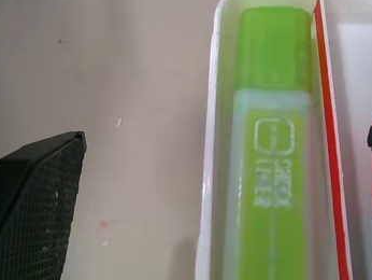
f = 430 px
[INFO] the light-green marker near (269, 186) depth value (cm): 13.5
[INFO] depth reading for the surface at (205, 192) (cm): 14.0
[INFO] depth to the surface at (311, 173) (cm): 13.7
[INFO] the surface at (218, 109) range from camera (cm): 15.0
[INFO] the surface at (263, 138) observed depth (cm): 14.0
